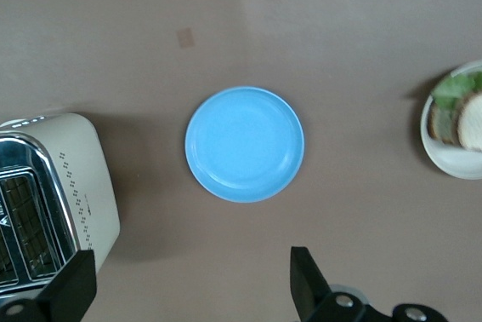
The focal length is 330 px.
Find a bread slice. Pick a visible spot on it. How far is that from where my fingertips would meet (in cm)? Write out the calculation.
Where the fingertips would meet: pixel (195, 255), depth ≈ 16.4 cm
Bread slice: pixel (471, 120), depth ≈ 51.5 cm
Ahead = object depth − fingertip depth = 51.5 − 16.4 = 35.1 cm
Right of the fingertips ≈ 41.3 cm
Down from the fingertips ≈ -7.8 cm
Distance = √(ahead² + right² + down²) = √(35.1² + 41.3² + (-7.8)²) = 54.8 cm
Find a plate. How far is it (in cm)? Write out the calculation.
Pixel: (244, 139)
Edge pixels: (185, 144), (303, 144)
Span in the image = 303 − 185 = 118 px
Physical span ≈ 20.0 cm
Depth = focal length × physical span ÷ span in the image = 330 × 20.0 ÷ 118 = 55.9 cm
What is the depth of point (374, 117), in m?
0.57
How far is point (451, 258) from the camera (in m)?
0.62
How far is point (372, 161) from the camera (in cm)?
58.5
